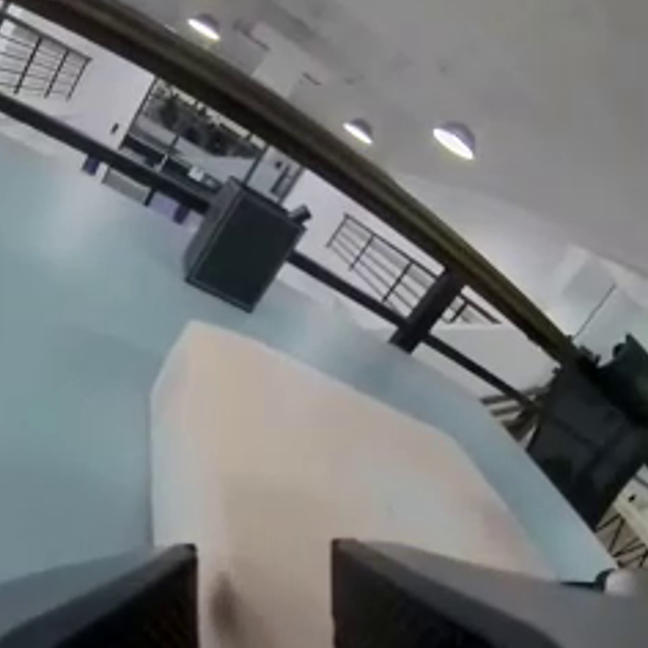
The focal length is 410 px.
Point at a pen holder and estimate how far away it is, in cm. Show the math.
Pixel: (248, 237)
Endpoints: (201, 225), (282, 266)
Apparent size = sqrt((282 - 201)^2 + (266 - 225)^2) = 91 px
Actual size: about 9.6 cm
Depth = focal length * actual size / apparent size = 410 * 9.6 / 91 = 43.3 cm
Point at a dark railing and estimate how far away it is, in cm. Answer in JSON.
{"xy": [75, 4], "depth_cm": 49.8}
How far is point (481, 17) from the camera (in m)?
3.152
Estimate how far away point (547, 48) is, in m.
2.964
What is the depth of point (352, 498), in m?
0.178
